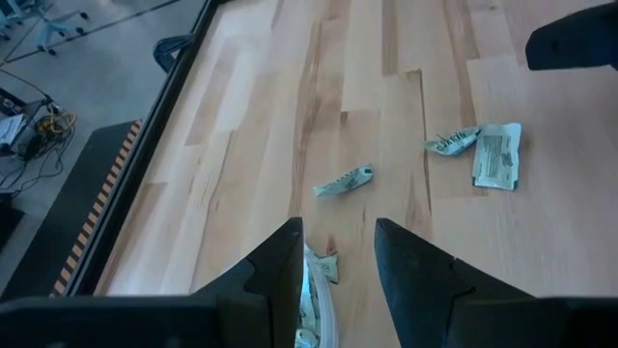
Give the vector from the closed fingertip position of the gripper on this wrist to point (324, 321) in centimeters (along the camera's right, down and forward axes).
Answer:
(-0.1, 7.8, 9.9)

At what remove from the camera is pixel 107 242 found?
0.366 metres

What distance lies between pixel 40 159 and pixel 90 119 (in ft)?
1.578

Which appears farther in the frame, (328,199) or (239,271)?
(328,199)

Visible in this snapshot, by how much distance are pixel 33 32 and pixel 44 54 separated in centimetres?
25.0

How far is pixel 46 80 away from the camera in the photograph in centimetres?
308.5

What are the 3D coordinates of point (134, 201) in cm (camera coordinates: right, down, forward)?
(-22.6, 3.1, 39.6)

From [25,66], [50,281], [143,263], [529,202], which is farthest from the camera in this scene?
[25,66]

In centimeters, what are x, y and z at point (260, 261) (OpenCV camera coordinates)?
(-1.2, 2.0, 7.3)

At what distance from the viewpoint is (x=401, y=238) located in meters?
0.088

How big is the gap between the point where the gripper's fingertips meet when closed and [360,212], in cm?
17.1

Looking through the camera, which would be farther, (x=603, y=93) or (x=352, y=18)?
(x=352, y=18)

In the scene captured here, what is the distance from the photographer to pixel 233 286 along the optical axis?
0.201 ft

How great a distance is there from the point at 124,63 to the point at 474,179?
3.206 m

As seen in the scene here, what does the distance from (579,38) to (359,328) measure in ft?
0.759

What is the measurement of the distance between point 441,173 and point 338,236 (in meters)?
0.104

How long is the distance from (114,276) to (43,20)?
4.514 m

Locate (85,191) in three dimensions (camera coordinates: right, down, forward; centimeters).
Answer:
(-140.8, 9.3, 192.7)

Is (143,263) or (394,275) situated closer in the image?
(394,275)

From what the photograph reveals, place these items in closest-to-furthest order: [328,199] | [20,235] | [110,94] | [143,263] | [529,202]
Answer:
[529,202] < [328,199] < [143,263] < [20,235] < [110,94]

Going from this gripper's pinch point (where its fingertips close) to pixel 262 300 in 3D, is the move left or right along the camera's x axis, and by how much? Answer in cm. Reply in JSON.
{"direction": "left", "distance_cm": 1.9}

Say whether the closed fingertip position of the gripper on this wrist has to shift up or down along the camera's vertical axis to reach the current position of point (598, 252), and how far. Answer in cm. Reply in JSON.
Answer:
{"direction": "down", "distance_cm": 3.0}

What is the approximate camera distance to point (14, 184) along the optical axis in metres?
2.313

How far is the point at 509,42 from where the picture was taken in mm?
309

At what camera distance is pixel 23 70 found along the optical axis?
11.045 feet

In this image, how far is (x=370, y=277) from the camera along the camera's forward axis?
24.6 cm

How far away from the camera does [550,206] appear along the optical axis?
224 mm
